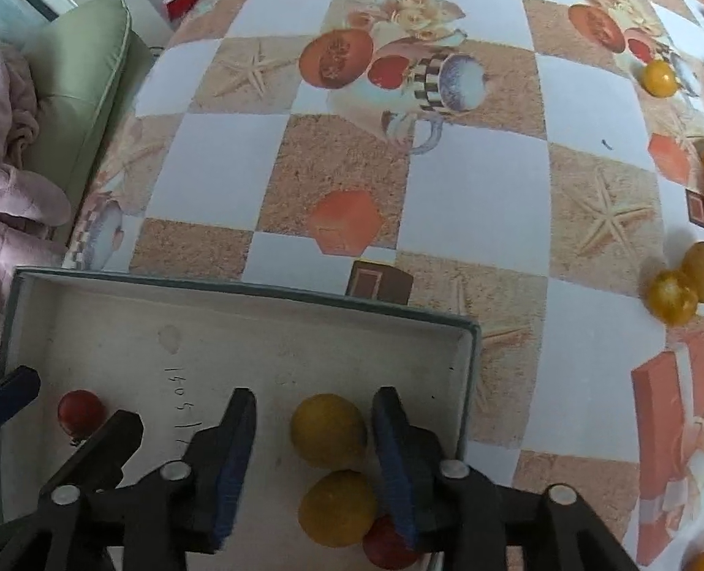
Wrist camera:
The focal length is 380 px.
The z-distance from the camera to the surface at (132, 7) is 79.5 centimetres.
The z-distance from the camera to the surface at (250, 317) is 14.3 centimetres.
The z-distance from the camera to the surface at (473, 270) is 14.1 centimetres.
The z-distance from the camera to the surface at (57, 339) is 15.7 centimetres.
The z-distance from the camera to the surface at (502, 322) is 13.4 centimetres.
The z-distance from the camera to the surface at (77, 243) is 17.4 centimetres.
